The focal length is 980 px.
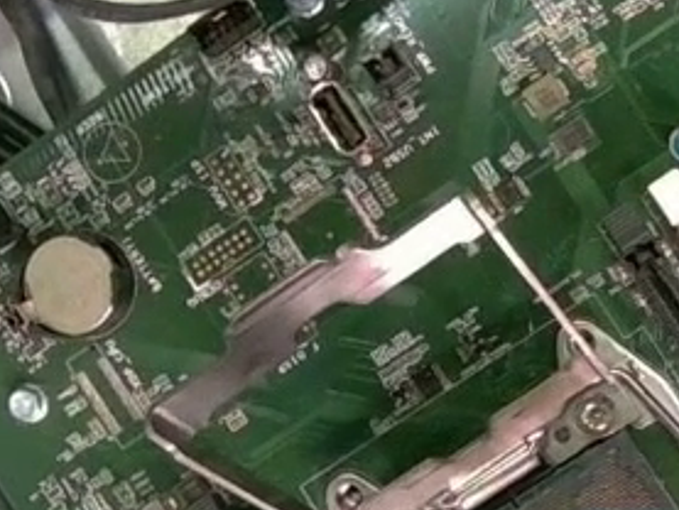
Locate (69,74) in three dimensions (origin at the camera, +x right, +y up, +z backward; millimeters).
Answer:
(-58, 40, -226)

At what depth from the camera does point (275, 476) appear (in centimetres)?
20.0

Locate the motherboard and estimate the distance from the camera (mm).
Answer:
[459, 38], 190 mm

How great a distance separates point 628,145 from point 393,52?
1.91 inches

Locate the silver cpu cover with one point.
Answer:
[349, 285]

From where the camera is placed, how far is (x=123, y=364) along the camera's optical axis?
208 mm

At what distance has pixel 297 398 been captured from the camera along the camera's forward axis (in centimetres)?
19.9

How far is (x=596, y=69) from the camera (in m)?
0.184

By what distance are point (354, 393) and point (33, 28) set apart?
0.109 metres

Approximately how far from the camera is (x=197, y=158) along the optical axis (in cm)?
20.3

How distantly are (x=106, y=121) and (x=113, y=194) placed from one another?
0.015 meters

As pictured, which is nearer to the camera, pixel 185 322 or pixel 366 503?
pixel 366 503

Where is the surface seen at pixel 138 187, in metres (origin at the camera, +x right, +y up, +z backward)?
(-0.040, 0.014, -0.206)

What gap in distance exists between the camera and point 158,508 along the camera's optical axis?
0.205 meters

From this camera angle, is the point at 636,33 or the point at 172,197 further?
the point at 172,197

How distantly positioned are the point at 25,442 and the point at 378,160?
0.094m

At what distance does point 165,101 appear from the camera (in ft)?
0.672

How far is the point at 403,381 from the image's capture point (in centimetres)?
19.4
